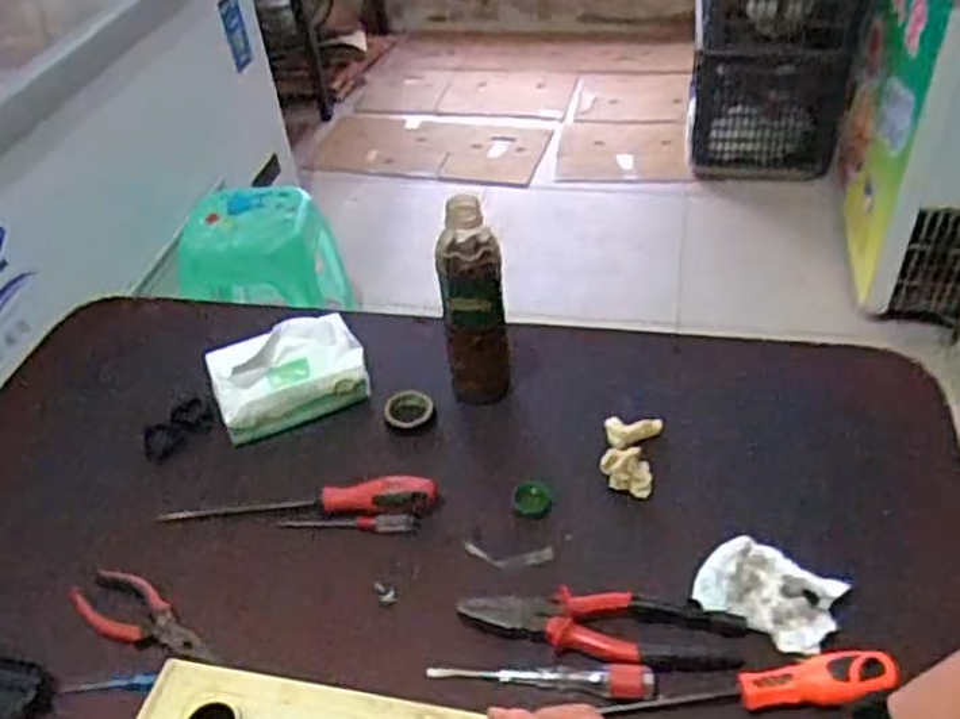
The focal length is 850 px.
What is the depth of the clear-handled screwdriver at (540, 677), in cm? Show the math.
Edge pixels: (425, 676), (656, 676)
Actual size across the view ~ 16.9 cm
Apparent size = 656 - 425 = 231 px
Depth = focal length * actual size / apparent size = 850 * 16.9 / 231 = 62.2 cm
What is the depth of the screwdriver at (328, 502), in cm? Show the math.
Edge pixels: (158, 516), (439, 494)
Actual size across the view ~ 24.8 cm
Apparent size = sqrt((439 - 158)**2 + (516 - 494)**2) = 282 px
Depth = focal length * actual size / apparent size = 850 * 24.8 / 282 = 74.8 cm
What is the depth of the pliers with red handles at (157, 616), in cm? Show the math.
Edge pixels: (70, 591), (217, 661)
Actual size across the view ~ 12.9 cm
Apparent size = sqrt((217 - 70)**2 + (661 - 591)**2) = 163 px
Depth = focal length * actual size / apparent size = 850 * 12.9 / 163 = 67.3 cm
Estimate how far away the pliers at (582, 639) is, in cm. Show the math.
Edge pixels: (457, 614), (735, 656)
Actual size across the view ~ 21.0 cm
Apparent size = sqrt((735 - 457)**2 + (656 - 614)**2) = 281 px
Depth = focal length * actual size / apparent size = 850 * 21.0 / 281 = 63.5 cm
